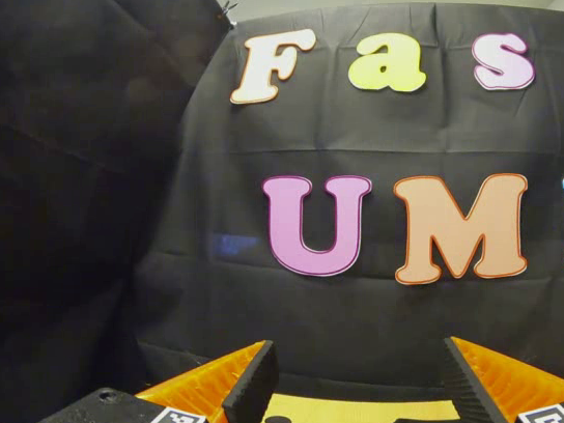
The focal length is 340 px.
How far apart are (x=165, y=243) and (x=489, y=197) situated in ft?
2.961

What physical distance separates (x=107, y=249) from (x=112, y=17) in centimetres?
62.9

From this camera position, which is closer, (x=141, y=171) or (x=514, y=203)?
(x=514, y=203)

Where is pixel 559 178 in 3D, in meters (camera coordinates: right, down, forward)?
(0.654, -0.077, 0.575)

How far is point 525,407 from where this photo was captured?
66 millimetres

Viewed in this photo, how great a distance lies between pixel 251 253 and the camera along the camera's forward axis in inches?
35.37

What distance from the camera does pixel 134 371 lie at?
2.715 feet

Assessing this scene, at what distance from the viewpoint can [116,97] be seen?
2.243 ft

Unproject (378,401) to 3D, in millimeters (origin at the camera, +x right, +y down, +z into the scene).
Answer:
(214, 579, 706)

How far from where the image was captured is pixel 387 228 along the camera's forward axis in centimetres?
75.0

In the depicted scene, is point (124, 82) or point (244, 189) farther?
point (244, 189)

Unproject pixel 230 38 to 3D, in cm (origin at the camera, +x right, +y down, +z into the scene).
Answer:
(-22.7, -70.1, 104.7)

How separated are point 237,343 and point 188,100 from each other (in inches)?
33.36

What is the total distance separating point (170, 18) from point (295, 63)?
1.423ft

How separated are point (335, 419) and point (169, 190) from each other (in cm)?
82.4

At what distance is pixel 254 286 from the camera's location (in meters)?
0.879

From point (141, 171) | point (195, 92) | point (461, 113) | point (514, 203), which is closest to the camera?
point (514, 203)

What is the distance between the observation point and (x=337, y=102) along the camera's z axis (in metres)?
0.861

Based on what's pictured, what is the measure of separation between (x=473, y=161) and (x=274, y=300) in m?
0.649

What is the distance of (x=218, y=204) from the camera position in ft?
3.177

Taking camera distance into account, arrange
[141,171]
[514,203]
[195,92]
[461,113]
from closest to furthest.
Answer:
[514,203]
[461,113]
[141,171]
[195,92]

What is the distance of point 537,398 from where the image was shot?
0.067m
